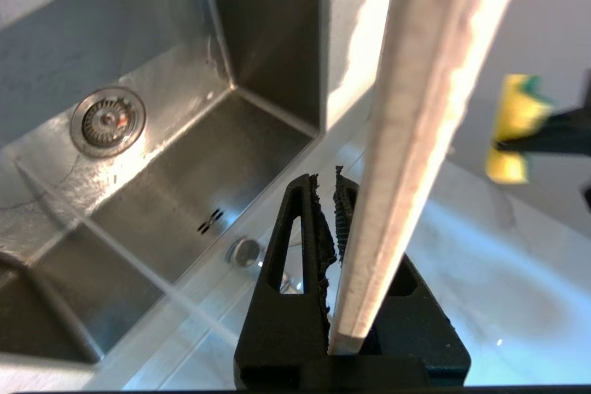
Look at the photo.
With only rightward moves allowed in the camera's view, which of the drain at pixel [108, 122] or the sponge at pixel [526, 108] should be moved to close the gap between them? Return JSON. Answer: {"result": "the drain"}
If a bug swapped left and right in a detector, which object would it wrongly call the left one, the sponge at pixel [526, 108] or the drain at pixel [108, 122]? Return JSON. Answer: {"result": "the sponge"}
